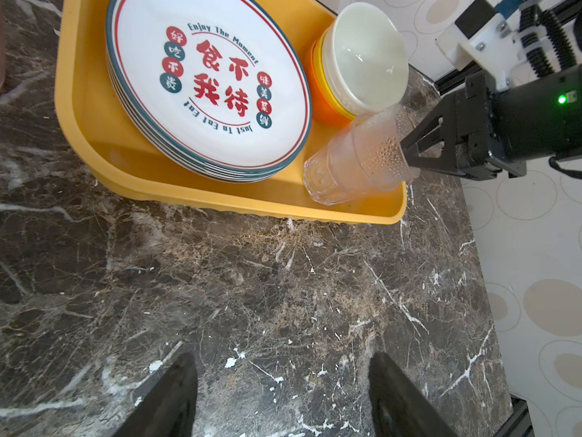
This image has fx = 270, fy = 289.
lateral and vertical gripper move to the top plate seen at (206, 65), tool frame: 0.071 m to the left, 0.091 m up.
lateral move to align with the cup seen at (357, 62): 0.103 m to the right.
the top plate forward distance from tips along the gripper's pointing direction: 0.239 m.
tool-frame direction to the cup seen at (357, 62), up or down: Up.
